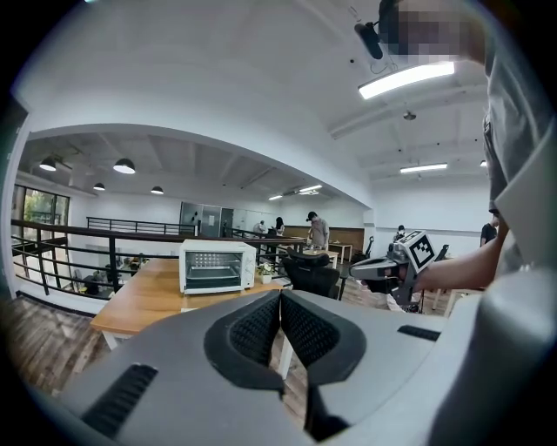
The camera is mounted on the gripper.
Q1. Depth ordering question: the spot at pixel (327, 128) in front of the spot at pixel (258, 154) relative to the camera?
A1. no

Q2. Estimate depth: the spot at pixel (363, 210). No need to be exact.
A2. approx. 4.3 m

Q3. How much distance lies between the spot at pixel (327, 128) and the spot at pixel (258, 154), point to point? No need to be exact.
A3. approx. 2.1 m

Q4. Compare the spot at pixel (320, 327) with the spot at pixel (367, 114): which one is closer to the camera?
A4. the spot at pixel (320, 327)

Q5. Where along the depth axis is the spot at pixel (359, 167), counting from the camera? No need to be exact.
A5. approx. 3.6 m

